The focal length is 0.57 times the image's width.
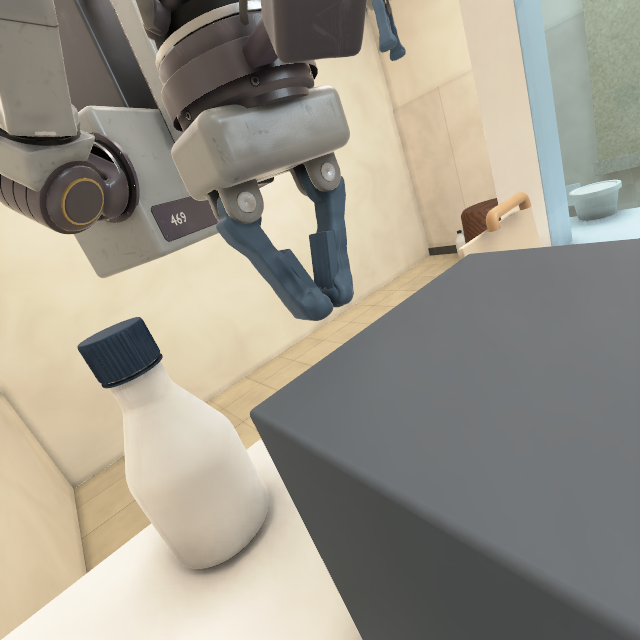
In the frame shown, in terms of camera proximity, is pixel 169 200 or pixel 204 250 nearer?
pixel 169 200

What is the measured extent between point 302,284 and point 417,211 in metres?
3.914

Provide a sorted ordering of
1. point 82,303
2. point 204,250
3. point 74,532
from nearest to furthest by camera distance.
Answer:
1. point 74,532
2. point 82,303
3. point 204,250

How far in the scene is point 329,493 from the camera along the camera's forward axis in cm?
10.0

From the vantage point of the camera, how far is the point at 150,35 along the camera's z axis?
15.1cm

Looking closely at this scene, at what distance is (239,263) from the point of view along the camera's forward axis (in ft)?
8.852

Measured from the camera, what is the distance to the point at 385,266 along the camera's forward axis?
3584mm

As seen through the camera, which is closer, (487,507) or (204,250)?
(487,507)

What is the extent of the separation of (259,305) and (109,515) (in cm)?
155.9

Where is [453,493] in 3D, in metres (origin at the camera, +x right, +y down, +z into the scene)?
(0.024, 0.032, 0.068)

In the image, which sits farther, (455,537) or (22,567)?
(22,567)

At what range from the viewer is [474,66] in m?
0.523

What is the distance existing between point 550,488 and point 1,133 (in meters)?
0.534

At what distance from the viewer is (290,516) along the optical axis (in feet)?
0.946

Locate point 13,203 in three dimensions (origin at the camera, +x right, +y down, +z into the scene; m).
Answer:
(-0.351, -0.133, 0.429)

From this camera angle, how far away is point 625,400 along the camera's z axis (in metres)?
0.073

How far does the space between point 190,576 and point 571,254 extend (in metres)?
0.311

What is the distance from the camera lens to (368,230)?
134.88 inches

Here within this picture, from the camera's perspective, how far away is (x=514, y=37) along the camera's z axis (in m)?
0.475

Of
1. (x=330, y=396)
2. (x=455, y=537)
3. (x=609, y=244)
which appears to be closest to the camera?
(x=455, y=537)

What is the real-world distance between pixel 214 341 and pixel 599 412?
8.767ft

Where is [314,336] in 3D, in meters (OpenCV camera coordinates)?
(-0.044, 0.133, 3.022)

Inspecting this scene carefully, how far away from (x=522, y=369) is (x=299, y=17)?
102 millimetres
